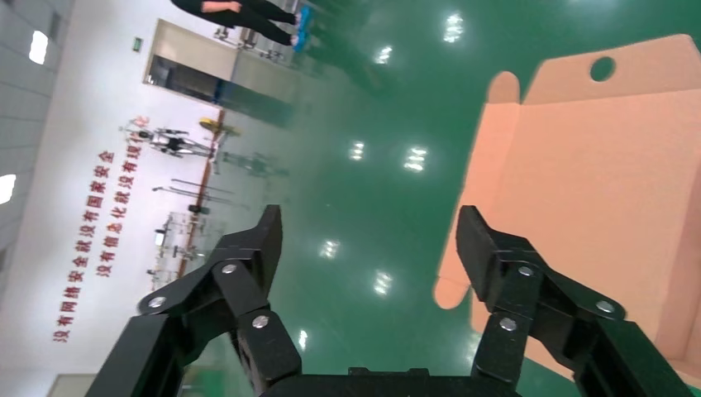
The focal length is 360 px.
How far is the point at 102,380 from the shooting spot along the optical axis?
75 millimetres

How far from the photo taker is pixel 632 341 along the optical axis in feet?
0.29

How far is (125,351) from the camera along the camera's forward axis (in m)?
0.08

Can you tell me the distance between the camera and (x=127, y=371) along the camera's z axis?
77 mm

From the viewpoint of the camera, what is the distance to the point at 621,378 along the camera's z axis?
0.08 m

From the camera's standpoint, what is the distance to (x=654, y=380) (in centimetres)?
7.7

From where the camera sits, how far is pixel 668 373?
79 millimetres
